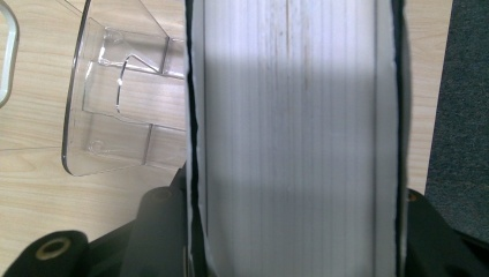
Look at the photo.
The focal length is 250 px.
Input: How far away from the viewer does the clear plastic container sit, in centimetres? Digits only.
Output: 27.9
